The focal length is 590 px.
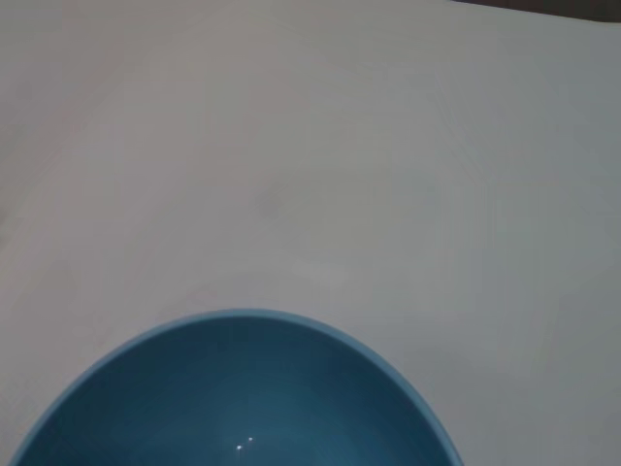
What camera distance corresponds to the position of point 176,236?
34.3 cm

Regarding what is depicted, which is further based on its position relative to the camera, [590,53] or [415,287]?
[590,53]

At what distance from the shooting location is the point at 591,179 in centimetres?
32.8

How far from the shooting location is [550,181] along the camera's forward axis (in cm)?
33.1

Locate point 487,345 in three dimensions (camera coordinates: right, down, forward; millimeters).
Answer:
(80, 52, 277)

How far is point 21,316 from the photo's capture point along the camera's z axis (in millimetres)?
323

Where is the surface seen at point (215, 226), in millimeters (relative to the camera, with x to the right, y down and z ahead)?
(-59, -4, 343)

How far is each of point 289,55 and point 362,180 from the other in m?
0.138

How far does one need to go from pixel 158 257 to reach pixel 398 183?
0.475 feet

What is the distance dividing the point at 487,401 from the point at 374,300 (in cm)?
7.2

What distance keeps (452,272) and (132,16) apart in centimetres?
35.8

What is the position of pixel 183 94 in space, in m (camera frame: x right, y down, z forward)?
(-0.095, -0.100, 0.422)

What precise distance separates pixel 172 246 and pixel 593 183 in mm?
238

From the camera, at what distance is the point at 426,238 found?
0.318 m

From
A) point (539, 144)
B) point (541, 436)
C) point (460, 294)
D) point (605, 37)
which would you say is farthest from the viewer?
point (605, 37)

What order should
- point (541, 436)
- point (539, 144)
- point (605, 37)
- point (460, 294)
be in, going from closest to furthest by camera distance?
point (541, 436)
point (460, 294)
point (539, 144)
point (605, 37)

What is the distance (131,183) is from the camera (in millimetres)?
374

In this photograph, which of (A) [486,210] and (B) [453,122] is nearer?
(A) [486,210]

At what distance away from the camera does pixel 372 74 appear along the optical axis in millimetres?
408

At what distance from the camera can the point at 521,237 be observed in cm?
31.1

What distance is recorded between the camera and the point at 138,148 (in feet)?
1.292

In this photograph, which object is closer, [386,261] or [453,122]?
[386,261]

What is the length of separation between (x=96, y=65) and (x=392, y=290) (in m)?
0.307
